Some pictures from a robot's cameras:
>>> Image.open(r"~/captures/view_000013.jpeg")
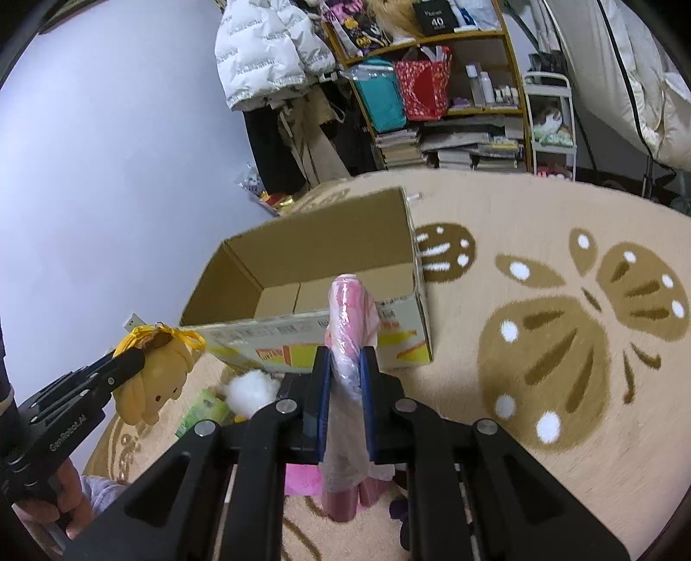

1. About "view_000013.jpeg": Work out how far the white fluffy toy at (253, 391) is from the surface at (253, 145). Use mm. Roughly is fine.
1137mm.
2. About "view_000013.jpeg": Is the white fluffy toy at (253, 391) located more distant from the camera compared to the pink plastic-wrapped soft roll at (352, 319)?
Yep.
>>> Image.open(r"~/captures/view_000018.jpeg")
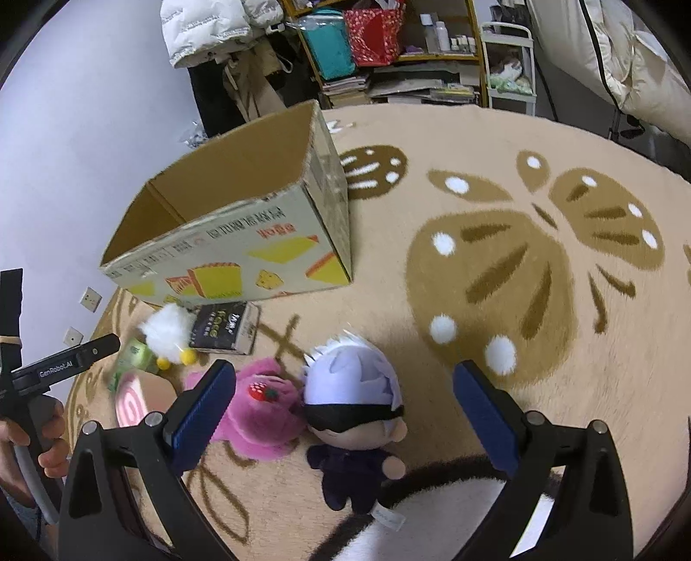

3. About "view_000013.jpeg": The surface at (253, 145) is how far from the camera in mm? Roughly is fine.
1038mm.
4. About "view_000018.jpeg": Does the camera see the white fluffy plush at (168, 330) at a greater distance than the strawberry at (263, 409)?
Yep.
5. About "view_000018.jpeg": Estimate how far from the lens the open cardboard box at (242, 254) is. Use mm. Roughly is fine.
184mm.
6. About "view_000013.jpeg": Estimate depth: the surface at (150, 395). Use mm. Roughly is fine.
161mm.
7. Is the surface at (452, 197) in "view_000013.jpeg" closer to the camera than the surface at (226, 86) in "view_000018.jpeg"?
Yep.
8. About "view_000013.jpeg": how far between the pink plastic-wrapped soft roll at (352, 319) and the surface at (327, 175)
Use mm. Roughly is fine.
1215mm.
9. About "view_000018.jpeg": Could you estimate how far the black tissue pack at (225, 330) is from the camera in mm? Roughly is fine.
210mm.
